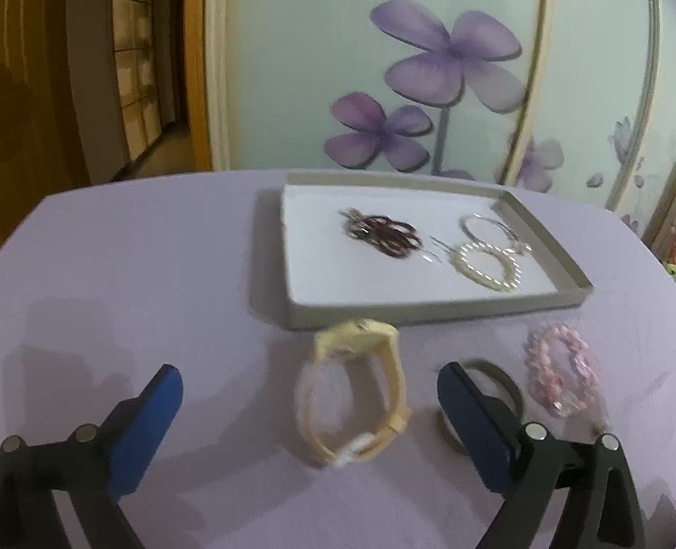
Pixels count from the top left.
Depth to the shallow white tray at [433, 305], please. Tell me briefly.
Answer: Around 199 mm.
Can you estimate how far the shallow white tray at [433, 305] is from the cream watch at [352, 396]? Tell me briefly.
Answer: Close to 79 mm.
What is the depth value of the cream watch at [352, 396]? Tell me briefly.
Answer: About 170 mm from the camera.
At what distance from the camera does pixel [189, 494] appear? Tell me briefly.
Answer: 113 mm or so.
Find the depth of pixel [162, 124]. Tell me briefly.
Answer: Roughly 2739 mm.
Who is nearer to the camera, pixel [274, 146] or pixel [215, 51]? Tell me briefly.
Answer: Pixel [215, 51], it seems.
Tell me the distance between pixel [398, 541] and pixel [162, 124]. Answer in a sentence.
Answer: It comes to 3737 mm.
